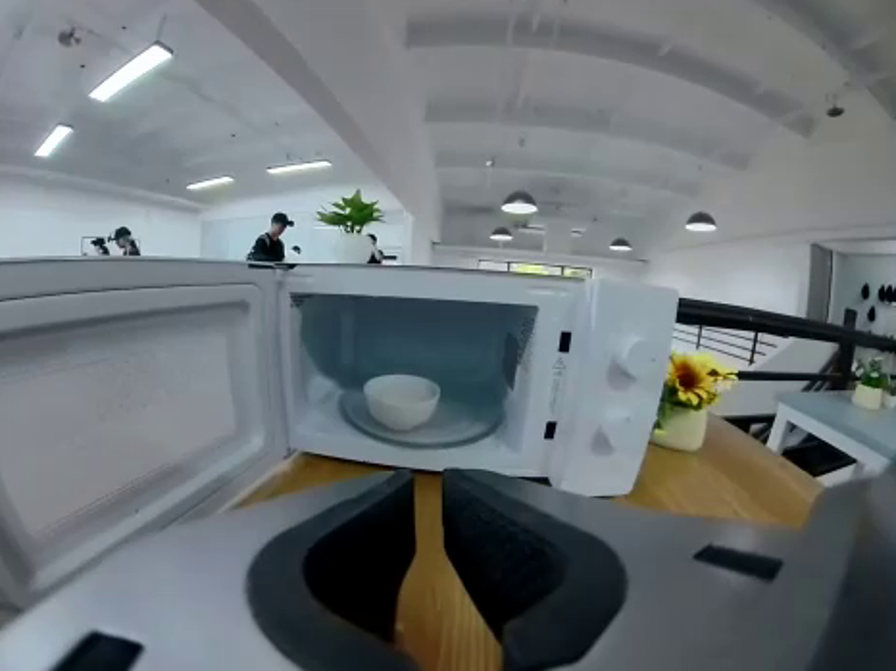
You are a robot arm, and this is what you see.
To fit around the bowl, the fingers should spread 89 millimetres.
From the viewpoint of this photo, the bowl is 383 millimetres away.
